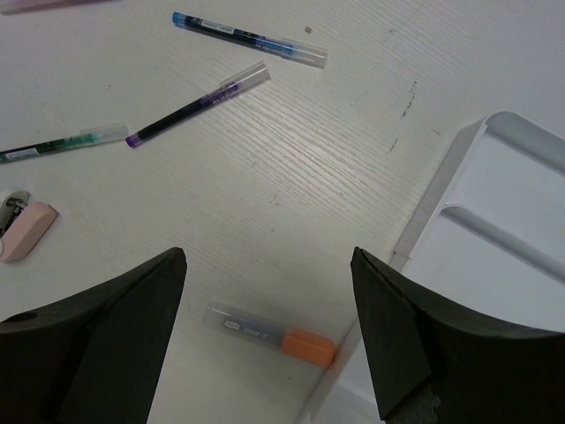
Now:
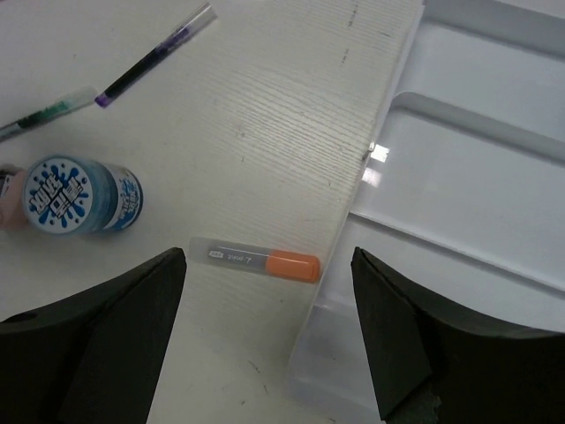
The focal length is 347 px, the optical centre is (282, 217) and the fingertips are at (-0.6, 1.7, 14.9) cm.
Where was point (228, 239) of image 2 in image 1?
[245, 309]
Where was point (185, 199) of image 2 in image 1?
[207, 260]
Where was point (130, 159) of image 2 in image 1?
[154, 206]
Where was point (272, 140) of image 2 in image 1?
[306, 215]
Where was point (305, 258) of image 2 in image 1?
[324, 343]
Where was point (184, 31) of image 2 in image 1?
[233, 87]
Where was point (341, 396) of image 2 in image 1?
out of view
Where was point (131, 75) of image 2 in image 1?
[169, 121]
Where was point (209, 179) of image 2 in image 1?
[235, 244]
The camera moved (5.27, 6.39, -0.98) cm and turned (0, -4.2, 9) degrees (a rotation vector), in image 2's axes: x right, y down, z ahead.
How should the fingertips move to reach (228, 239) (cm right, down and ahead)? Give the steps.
Match in image 1: (245, 309)
Lens distortion: small
With the camera's turn undone = (245, 309) rotated by (0, 4.2, -9) degrees = (285, 311)
Parallax in y = 311 - 239 = 72 px
Pixels from centre = 311 - 217 = 94 px
Depth = (focal length * move down - pixels from centre * move ahead) / parallax = (347 * 6.39 - 94 * (-0.98)) / 72 = (2217.33 - (-92.12)) / 72 = 2309.45 / 72 = 32.1 cm
Right of the camera = (x - centre x) * depth / focal length = (228 - 282) * 32.1 / 347 = -5.0 cm
Down from the camera = (y - centre y) * depth / focal length = (239 - 217) * 32.1 / 347 = 2.0 cm
Offset = (right, down, depth) - fingertips = (-5.0, 2.0, 32.1) - (-0.6, 1.7, 14.9) = (-4.4, 0.3, 17.2) cm
Would closing now pinch that exact spot? no
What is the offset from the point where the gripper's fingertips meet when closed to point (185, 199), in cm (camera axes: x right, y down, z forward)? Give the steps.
Match in image 1: (207, 260)
Lens distortion: small
With the camera's turn undone = (207, 260) rotated by (0, 4.2, -9) degrees = (241, 269)
Parallax in y = 269 - 199 = 70 px
Pixels from centre = 269 - 217 = 52 px
Depth = (focal length * move down - pixels from centre * move ahead) / parallax = (347 * 6.39 - 52 * (-0.98)) / 70 = (2217.33 - (-50.96)) / 70 = 2268.29 / 70 = 32.4 cm
Right of the camera = (x - centre x) * depth / focal length = (185 - 282) * 32.4 / 347 = -9.1 cm
Down from the camera = (y - centre y) * depth / focal length = (199 - 217) * 32.4 / 347 = -1.7 cm
Offset = (right, down, depth) - fingertips = (-9.1, -1.7, 32.4) - (-0.6, 1.7, 14.9) = (-8.5, -3.4, 17.5) cm
Would closing now pinch that exact spot? no
